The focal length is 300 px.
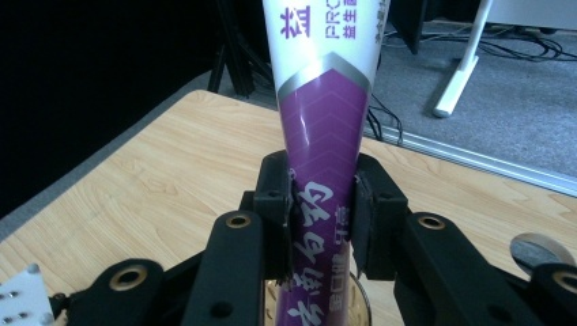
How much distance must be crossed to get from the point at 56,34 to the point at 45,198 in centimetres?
57.6

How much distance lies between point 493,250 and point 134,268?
32.7 cm

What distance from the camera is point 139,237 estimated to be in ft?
1.161

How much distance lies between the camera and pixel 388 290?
275 mm

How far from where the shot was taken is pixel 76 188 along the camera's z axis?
0.427 meters

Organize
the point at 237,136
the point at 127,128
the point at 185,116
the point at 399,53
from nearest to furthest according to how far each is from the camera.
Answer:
the point at 237,136 < the point at 185,116 < the point at 127,128 < the point at 399,53

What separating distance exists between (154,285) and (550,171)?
1339 millimetres

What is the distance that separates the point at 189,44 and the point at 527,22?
145.9cm

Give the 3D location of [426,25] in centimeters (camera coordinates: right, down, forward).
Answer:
(84.5, -84.0, 179.2)

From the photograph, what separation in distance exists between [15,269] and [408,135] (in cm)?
123.4

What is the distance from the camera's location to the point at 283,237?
0.255ft

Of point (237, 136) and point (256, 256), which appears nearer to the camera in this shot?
point (256, 256)

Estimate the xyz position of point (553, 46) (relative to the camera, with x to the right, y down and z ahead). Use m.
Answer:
(1.329, -0.581, 1.475)

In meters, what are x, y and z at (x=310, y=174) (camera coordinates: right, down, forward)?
(0.006, 0.003, 0.083)

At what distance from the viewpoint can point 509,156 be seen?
3.554ft

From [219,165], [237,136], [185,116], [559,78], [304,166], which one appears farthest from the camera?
[559,78]

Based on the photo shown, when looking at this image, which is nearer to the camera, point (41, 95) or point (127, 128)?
point (41, 95)

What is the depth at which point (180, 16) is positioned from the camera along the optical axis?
49.26 inches

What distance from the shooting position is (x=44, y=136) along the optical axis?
0.995 metres

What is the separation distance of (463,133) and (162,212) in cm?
120.9

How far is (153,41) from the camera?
1190 millimetres

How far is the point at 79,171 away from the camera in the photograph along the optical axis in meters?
1.137

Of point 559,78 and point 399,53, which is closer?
point 559,78
